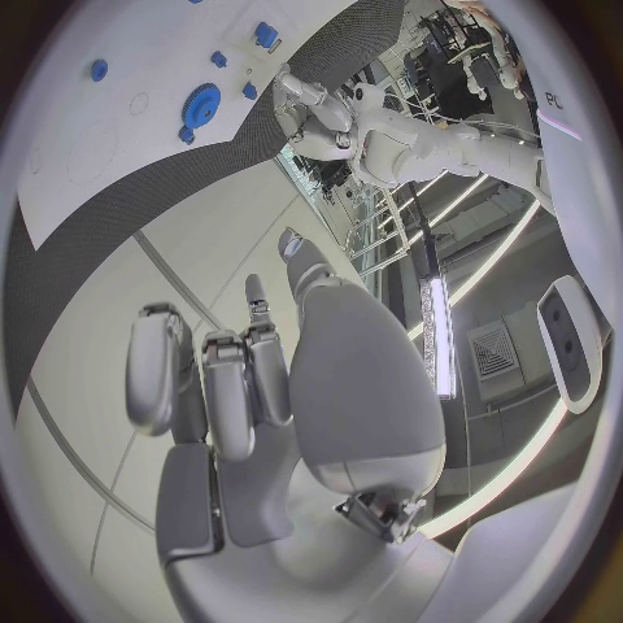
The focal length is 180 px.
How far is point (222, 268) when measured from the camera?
110.2 cm

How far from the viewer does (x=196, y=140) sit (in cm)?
21.7

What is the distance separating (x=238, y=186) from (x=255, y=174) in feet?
0.520

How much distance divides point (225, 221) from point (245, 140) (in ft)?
2.583

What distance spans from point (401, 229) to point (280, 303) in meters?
1.110

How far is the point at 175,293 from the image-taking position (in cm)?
86.1

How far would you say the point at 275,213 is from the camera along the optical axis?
1.325m

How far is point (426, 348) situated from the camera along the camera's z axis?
1.703 feet

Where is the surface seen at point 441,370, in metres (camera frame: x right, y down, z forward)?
(0.446, 0.155, 0.461)

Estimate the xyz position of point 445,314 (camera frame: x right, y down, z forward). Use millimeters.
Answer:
(489, 9, 498)

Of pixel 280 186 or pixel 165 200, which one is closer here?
pixel 165 200

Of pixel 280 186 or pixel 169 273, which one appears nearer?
pixel 169 273

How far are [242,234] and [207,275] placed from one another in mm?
351

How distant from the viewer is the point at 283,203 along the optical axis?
134.0 centimetres

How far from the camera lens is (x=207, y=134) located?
0.226 m

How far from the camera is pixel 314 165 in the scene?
70.83 inches

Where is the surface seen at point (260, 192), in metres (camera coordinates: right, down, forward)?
(-0.341, -0.714, 1.179)

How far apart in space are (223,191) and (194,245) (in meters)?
0.353

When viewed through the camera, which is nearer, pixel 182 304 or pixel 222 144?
pixel 222 144

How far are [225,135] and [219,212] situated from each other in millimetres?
850

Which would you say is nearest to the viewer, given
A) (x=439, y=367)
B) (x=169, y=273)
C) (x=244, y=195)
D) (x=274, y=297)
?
(x=439, y=367)

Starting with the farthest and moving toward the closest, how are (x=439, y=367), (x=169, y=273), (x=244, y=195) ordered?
1. (x=244, y=195)
2. (x=169, y=273)
3. (x=439, y=367)

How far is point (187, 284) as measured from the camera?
90.6 centimetres
